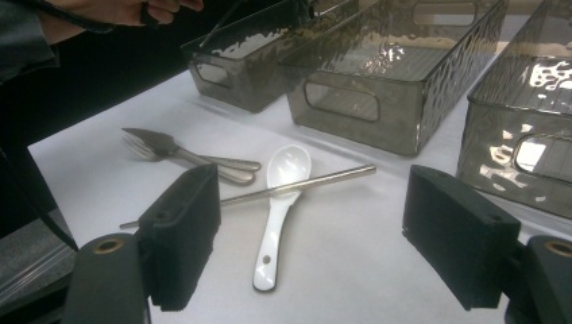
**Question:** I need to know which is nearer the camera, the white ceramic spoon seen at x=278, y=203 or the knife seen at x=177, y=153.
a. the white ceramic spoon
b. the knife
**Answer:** a.

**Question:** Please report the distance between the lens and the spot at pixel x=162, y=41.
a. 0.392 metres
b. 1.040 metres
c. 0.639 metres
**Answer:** b.

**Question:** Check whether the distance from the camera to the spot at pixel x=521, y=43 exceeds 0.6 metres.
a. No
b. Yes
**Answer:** a.

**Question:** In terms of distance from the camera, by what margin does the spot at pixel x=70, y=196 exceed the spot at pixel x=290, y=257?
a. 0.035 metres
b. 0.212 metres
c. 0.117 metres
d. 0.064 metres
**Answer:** c.

